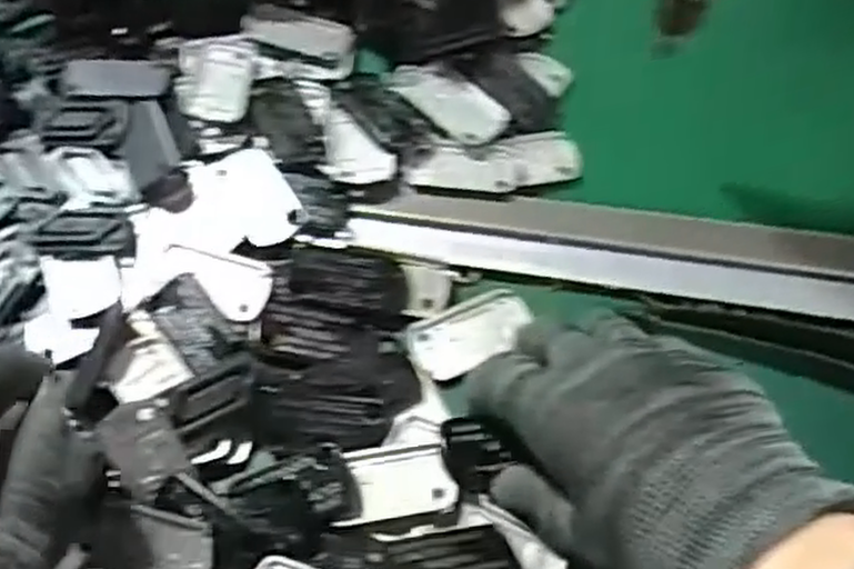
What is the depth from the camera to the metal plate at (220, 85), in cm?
43.1
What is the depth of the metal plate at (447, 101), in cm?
42.4
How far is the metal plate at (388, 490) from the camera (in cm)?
34.3
